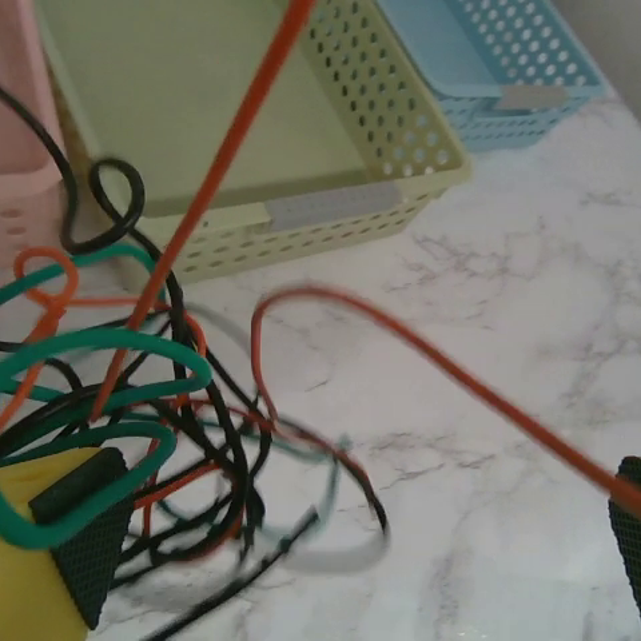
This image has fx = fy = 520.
Moving the pink basket @ 2,192 the least distance sideways to touch a side border, which border, left or right, would it touch?
=> left
To move the pink basket @ 2,192 toward the middle of the image, do I slide it right or left?
=> right
